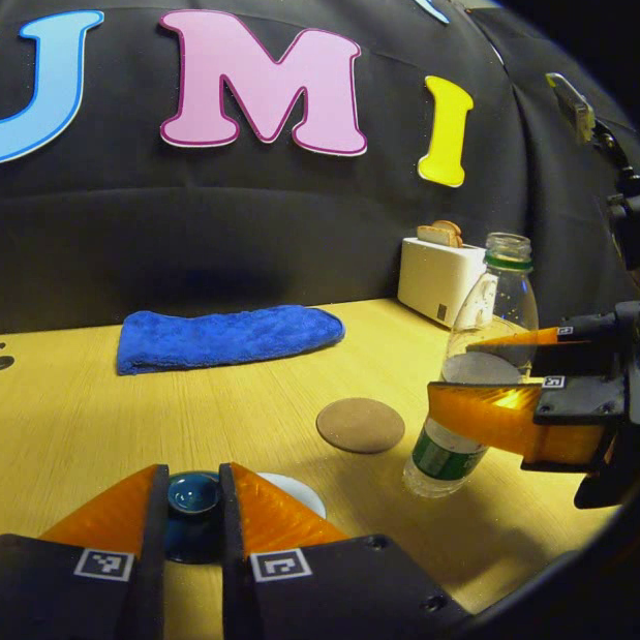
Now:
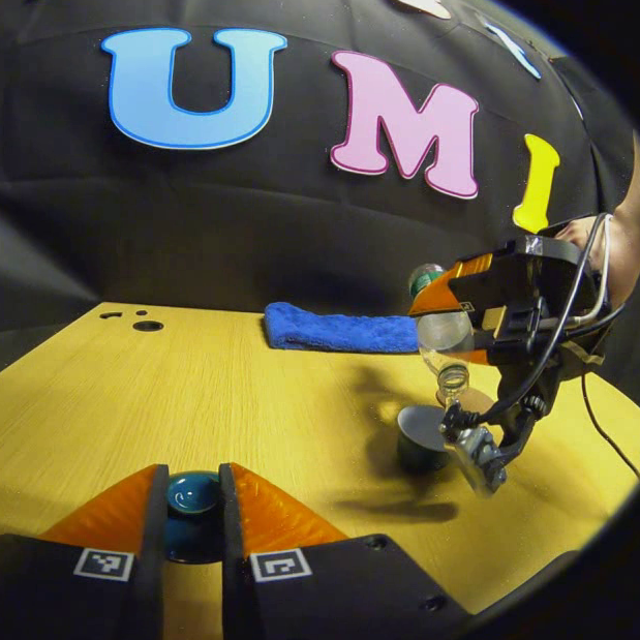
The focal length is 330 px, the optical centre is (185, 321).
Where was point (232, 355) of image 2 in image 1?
[67, 394]
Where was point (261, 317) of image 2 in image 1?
[118, 335]
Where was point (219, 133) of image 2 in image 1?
[26, 137]
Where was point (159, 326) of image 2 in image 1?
[10, 361]
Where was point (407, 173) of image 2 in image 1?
[267, 136]
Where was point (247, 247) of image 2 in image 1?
[85, 258]
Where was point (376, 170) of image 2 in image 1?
[224, 139]
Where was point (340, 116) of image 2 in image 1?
[171, 84]
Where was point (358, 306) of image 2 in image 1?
[233, 301]
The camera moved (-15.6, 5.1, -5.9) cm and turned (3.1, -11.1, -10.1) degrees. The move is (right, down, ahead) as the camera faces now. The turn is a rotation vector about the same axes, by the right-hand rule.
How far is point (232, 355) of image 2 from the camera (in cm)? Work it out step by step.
In image 1: (67, 394)
Lens distortion: too large to triangulate
Estimated depth: about 46.5 cm
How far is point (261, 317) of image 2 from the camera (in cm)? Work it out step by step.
In image 1: (118, 335)
Lens distortion: small
With the camera's turn undone = (118, 335) rotated by (-3.1, 11.1, 10.1) degrees = (179, 346)
Shift in x = 179 - 261 = -82 px
Pixels from centre = 179 - 185 = -6 px
Depth = (focal length * move right - pixels from centre * move ahead) / shift = (330 * (-15.6) - (-6) * (-5.9)) / (-82) = (-5148 - 35.4) / (-82) = -5183.4 / (-82) = 63.2 cm
